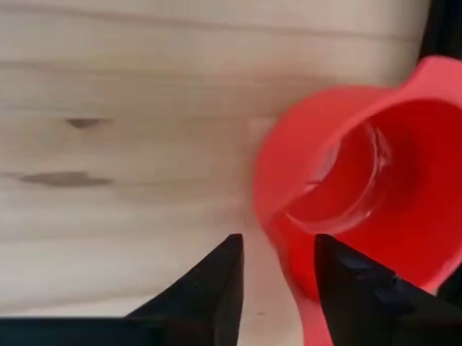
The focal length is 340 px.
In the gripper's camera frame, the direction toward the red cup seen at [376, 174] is up.
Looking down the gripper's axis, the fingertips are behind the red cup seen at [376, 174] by 4 centimeters.
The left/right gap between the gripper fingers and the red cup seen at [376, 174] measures 4 centimeters to the right.
